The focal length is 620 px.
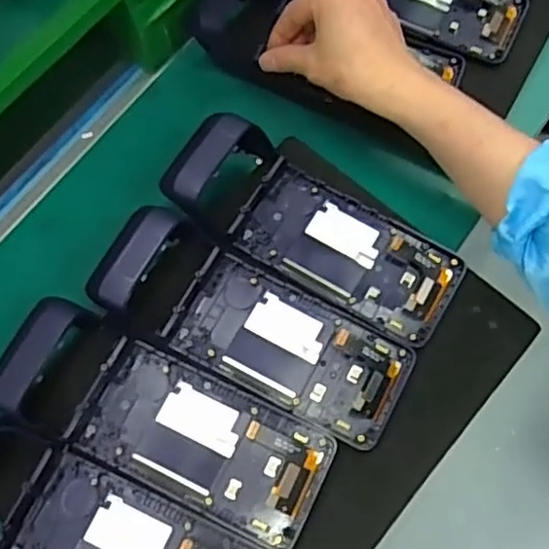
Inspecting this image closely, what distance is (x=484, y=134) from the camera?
1.331 feet

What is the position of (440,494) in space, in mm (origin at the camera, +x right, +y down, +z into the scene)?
(252, 334, 923)

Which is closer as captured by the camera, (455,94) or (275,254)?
(455,94)

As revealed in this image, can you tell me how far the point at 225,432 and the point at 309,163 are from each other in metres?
0.218

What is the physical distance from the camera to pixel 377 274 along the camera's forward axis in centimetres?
45.8

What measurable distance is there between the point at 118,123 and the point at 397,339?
11.54 inches

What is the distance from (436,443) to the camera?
1.382 ft

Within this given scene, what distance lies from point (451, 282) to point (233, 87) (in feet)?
0.806

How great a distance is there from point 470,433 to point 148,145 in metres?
0.660

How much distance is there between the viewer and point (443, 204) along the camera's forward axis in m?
0.499

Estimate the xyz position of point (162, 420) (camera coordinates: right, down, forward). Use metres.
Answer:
(-0.076, 0.099, 0.424)

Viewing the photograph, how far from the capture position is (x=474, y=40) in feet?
1.677

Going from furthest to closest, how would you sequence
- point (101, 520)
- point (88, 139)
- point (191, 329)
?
point (88, 139)
point (191, 329)
point (101, 520)

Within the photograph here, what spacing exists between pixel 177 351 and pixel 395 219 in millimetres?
193

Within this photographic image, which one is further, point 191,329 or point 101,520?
point 191,329

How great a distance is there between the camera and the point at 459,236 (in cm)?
48.4

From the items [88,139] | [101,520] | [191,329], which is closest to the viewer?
[101,520]

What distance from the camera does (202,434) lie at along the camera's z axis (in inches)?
16.57

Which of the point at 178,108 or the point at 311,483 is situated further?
the point at 178,108

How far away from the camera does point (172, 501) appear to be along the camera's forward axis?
1.325 ft

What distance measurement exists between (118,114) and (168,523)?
329 mm

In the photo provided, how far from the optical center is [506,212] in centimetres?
40.6

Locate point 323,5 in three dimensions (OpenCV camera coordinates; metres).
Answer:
(0.035, -0.188, 0.433)
